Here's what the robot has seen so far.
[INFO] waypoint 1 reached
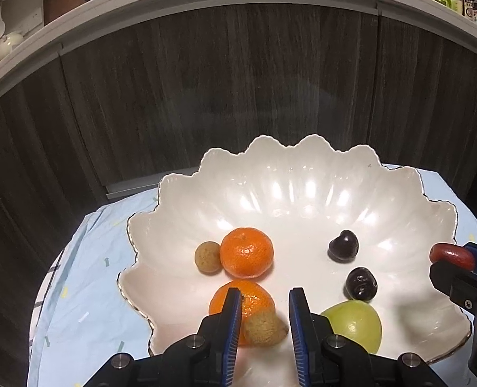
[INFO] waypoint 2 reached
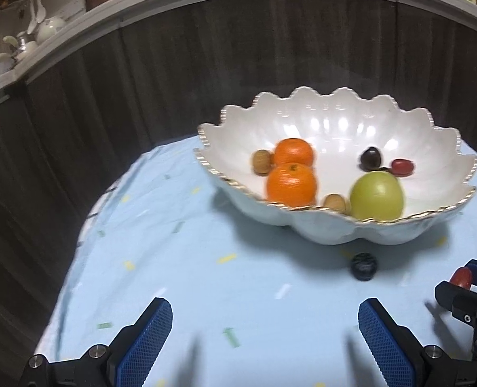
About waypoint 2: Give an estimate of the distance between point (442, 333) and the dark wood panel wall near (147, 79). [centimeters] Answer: 63.0
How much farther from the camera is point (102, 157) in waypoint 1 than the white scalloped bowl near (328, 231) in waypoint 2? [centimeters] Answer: 32.3
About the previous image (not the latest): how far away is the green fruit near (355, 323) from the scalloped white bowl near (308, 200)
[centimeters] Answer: 17.1
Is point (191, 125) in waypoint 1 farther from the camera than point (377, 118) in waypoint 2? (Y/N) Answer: Y.
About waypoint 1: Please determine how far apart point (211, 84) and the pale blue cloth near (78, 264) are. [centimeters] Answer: 34.6
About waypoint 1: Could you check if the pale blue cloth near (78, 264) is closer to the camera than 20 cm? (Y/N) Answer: N.
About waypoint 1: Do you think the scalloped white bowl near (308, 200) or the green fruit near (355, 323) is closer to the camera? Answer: green fruit
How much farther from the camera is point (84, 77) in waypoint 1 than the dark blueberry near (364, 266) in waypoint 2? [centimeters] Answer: 20.9
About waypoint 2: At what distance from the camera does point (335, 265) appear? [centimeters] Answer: 17.3
